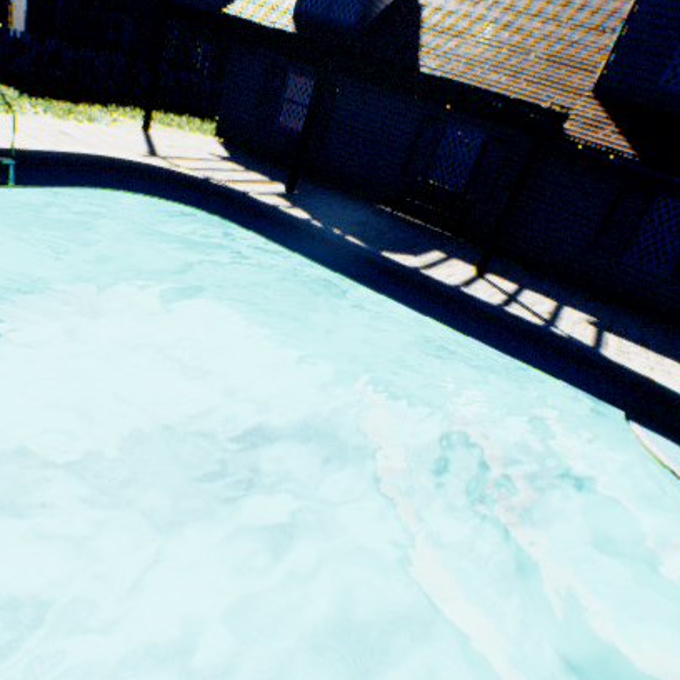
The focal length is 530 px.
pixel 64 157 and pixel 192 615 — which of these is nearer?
pixel 192 615

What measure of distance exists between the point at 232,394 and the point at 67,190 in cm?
520

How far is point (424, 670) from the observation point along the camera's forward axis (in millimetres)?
5670

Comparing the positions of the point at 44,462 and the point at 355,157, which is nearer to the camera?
the point at 44,462

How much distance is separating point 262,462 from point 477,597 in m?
3.23

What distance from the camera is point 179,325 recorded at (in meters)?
10.4

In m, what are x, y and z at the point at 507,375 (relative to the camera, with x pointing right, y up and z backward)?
(2.85, -0.60, -9.41)

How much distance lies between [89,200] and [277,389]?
5434 mm

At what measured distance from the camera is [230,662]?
504 cm

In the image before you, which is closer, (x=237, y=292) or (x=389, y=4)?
(x=237, y=292)

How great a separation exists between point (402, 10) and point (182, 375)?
12225 mm

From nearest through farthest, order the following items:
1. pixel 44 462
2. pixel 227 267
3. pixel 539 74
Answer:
pixel 44 462 → pixel 227 267 → pixel 539 74

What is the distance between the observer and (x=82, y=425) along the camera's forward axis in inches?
278

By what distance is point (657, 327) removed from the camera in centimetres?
1187

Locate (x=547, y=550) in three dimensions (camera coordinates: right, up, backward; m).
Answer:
(2.55, -2.61, -6.88)

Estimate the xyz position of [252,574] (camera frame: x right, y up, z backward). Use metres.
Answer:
(-0.99, -2.60, -5.96)

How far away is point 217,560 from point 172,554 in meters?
0.50

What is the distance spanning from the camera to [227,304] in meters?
11.8

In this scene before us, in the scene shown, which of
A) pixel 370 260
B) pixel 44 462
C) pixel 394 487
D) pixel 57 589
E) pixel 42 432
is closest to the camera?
pixel 57 589

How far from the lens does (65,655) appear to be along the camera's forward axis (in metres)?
4.57

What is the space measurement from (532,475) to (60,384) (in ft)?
22.8

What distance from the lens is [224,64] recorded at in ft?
86.2

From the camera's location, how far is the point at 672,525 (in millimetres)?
6747
